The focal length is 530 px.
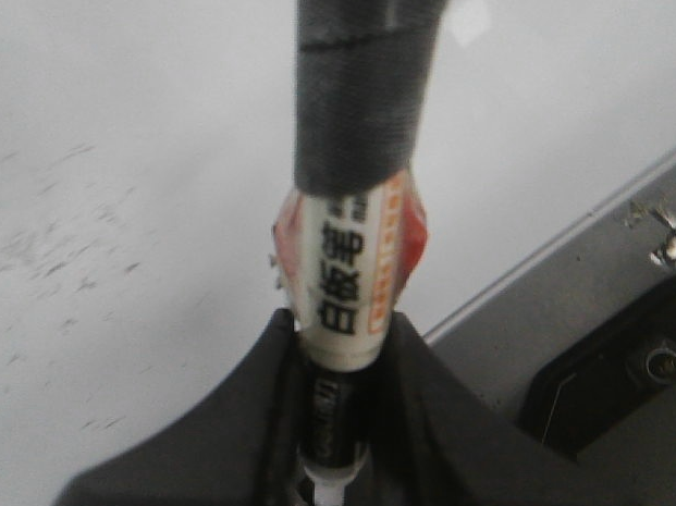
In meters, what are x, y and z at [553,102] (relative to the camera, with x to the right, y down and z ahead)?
(0.121, -0.084, 0.297)

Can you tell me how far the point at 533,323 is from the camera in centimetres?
105.2

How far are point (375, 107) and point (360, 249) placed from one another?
0.078 ft

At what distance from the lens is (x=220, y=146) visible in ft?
0.75

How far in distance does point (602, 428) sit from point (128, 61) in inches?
34.57

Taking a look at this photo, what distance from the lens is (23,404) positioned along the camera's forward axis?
27.7cm

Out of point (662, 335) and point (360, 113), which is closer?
point (360, 113)

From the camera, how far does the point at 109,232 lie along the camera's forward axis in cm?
23.4

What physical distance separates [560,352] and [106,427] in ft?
3.01

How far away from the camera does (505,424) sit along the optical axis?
0.08m

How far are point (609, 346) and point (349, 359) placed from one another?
37.91 inches

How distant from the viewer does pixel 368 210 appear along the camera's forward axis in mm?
80

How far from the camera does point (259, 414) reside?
0.257ft

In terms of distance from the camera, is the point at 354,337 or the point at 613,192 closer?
the point at 354,337

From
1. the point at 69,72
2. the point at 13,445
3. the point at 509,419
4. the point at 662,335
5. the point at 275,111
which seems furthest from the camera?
the point at 509,419

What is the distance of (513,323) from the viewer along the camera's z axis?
106.1 cm

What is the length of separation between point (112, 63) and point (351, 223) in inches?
5.93

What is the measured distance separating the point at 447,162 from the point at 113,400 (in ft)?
0.75

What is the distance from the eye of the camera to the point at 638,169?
0.38 metres

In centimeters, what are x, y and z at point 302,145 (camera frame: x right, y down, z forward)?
(-0.5, -1.6, 7.7)

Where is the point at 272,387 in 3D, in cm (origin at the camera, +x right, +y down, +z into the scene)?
(-1.0, 2.2, 8.7)

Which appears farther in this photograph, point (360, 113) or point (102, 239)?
point (102, 239)

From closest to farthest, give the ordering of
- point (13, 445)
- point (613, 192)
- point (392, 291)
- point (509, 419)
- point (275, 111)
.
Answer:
point (392, 291) → point (275, 111) → point (13, 445) → point (613, 192) → point (509, 419)
